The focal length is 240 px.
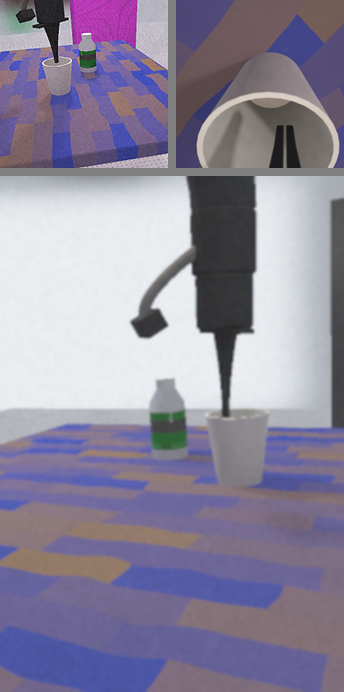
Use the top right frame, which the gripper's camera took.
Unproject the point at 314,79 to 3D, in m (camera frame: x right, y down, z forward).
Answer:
(0.046, -0.004, 0.199)

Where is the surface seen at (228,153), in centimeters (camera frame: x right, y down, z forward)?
(-2.0, 4.4, 15.6)

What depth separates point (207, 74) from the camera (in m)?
0.203

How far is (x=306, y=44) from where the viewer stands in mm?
186

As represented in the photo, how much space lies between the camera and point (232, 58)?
0.639 feet

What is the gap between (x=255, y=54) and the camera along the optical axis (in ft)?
0.630

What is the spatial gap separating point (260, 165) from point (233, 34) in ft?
0.319

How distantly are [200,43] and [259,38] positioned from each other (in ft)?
0.151

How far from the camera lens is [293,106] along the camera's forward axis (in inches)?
7.77

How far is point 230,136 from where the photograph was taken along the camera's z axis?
0.541 ft

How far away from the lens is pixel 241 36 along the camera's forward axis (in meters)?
0.186

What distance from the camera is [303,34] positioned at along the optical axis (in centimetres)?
18.2

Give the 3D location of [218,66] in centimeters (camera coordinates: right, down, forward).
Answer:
(-3.3, -1.4, 19.9)

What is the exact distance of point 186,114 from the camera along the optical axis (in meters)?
0.223
